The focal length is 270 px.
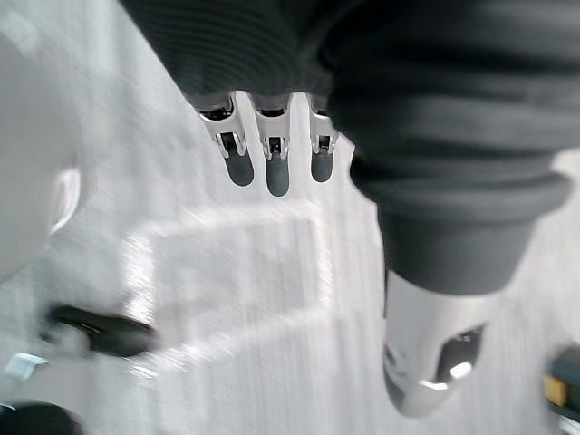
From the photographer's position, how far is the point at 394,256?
0.072 m

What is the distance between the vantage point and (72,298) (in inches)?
17.21

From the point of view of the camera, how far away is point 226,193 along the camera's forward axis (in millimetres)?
579

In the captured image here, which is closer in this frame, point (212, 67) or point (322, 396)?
point (212, 67)

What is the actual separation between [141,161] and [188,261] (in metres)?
0.206

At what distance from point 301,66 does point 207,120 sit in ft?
0.215

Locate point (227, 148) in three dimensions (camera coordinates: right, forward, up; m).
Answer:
(-0.036, 0.141, 0.040)

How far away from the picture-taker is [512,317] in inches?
41.81

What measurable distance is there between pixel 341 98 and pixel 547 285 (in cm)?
163.9

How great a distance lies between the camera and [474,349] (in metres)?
0.089

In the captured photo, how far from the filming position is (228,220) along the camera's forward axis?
0.582 metres

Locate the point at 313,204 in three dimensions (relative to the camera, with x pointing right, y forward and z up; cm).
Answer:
(3.7, 66.5, 5.1)

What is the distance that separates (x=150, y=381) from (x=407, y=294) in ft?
1.942

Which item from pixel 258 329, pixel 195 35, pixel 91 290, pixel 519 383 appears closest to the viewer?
pixel 195 35

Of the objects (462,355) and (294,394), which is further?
(294,394)

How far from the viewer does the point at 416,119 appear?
52 mm

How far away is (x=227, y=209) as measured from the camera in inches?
22.81

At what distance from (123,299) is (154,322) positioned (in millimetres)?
70

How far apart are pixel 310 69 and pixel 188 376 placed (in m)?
0.627

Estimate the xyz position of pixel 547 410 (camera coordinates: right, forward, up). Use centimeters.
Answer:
(112.3, 120.9, -83.7)

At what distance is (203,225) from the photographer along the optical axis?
22.03 inches

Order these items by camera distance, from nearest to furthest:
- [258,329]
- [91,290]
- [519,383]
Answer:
1. [91,290]
2. [258,329]
3. [519,383]

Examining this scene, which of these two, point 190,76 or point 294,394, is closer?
point 190,76
